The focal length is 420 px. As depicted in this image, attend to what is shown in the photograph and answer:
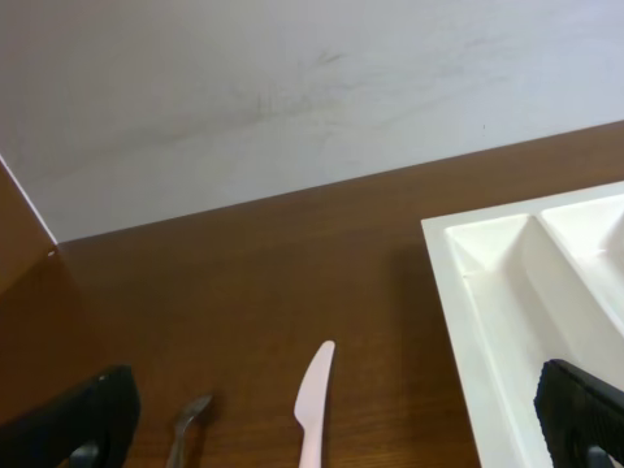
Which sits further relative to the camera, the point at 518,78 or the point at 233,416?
the point at 518,78

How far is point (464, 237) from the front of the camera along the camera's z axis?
1.166 ft

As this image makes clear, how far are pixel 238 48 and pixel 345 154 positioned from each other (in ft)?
0.627

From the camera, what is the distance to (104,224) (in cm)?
68.1

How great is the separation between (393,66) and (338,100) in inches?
3.19

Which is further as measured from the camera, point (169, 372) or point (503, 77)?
point (503, 77)

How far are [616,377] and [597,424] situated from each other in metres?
0.198

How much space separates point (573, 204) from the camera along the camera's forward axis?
32.8 centimetres

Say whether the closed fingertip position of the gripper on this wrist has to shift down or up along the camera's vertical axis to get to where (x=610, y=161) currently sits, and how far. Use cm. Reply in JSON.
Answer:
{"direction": "up", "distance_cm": 11.6}

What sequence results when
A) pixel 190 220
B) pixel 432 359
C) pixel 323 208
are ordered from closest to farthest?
pixel 432 359, pixel 323 208, pixel 190 220

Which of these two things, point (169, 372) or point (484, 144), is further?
point (484, 144)

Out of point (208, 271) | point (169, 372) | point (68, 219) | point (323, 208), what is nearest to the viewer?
point (169, 372)

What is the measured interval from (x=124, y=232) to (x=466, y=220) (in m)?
0.533

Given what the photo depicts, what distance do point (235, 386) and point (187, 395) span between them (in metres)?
0.040

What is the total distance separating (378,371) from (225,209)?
40.0cm

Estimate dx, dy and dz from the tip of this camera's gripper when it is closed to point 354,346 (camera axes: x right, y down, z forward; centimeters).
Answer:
(2.8, 5.5, 23.9)

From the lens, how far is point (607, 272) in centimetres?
32.0

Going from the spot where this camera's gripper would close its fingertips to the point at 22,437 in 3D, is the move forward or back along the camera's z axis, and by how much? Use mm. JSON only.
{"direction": "back", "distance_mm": 29}

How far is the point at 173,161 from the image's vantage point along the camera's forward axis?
0.618m

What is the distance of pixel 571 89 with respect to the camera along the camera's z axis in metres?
0.520

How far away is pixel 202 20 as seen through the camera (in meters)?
0.523

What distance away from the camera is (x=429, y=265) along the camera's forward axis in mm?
391

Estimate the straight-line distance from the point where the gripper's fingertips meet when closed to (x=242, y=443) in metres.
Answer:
0.226

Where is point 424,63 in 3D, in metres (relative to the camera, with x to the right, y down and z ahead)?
(0.142, -0.215, 0.522)

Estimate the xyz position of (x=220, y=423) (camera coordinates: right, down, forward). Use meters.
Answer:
(-0.065, 0.136, 0.307)

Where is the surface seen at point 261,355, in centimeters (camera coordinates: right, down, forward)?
(-4.1, 10.1, 35.5)

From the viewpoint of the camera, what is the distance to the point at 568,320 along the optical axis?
27.4 cm
